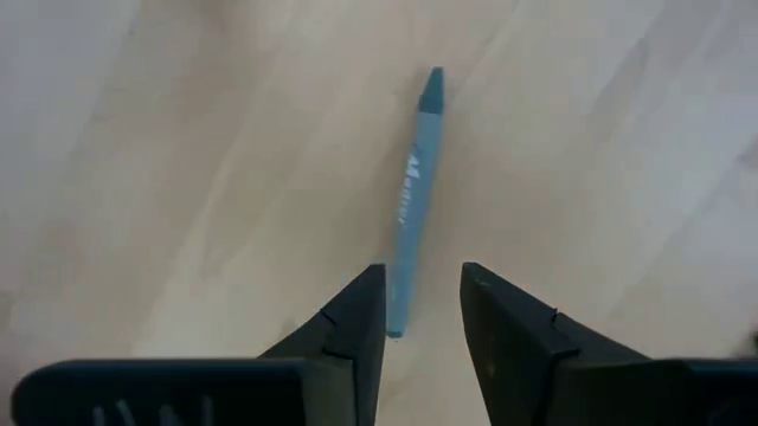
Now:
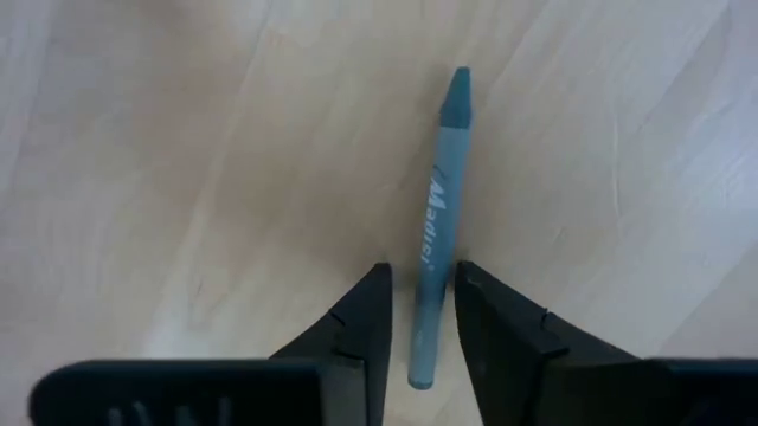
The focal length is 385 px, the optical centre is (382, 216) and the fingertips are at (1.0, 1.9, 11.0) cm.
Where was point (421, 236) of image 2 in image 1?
[399, 202]
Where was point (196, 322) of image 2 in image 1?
[207, 268]
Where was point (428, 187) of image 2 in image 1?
[406, 162]
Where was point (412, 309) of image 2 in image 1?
[389, 265]
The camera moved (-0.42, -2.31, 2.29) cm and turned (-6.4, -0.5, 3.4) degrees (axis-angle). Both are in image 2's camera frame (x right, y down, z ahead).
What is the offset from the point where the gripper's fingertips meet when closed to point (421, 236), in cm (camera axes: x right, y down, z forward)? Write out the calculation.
In image 1: (399, 202)
Lens distortion: small
Without the rotation = (399, 202) rotated by (6.4, 0.5, -3.4) degrees = (400, 157)
Disparity in y = 157 - 236 = -79 px
Pixels from centre = 157 - 216 = -59 px
Depth = (focal length × move down - pixels from centre × move ahead) / disparity = (385 × (-2.31) - (-59) × 2.29) / (-79) = (-889.35 - (-135.11)) / (-79) = -754.24 / (-79) = 9.5 cm
Right of the camera = (x - centre x) × depth / focal length = (421 - 382) × 9.5 / 385 = 1.0 cm
Down from the camera = (y - centre y) × depth / focal length = (236 - 216) × 9.5 / 385 = 0.5 cm
Offset = (right, down, depth) - fingertips = (1.0, 0.5, 9.5) - (1.0, 1.9, 11.0) = (0.0, -1.4, -1.5) cm
Between the fingers? no
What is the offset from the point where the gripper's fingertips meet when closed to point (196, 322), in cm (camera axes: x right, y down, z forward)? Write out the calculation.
In image 1: (207, 268)
Lens distortion: small
Without the rotation = (207, 268) rotated by (6.4, 0.5, -3.4) degrees = (215, 235)
Disparity in y = 235 - 322 = -87 px
Pixels from centre = 235 - 216 = 19 px
Depth = (focal length × move down - pixels from centre × move ahead) / disparity = (385 × (-2.31) - 19 × 2.29) / (-87) = (-889.35 - 43.51) / (-87) = -932.86 / (-87) = 10.7 cm
Right of the camera = (x - centre x) × depth / focal length = (196 - 382) × 10.7 / 385 = -5.2 cm
Down from the camera = (y - centre y) × depth / focal length = (322 - 216) × 10.7 / 385 = 2.9 cm
Offset = (right, down, depth) - fingertips = (-5.2, 2.9, 10.7) - (1.0, 1.9, 11.0) = (-6.2, 1.0, -0.3) cm
Between the fingers? no
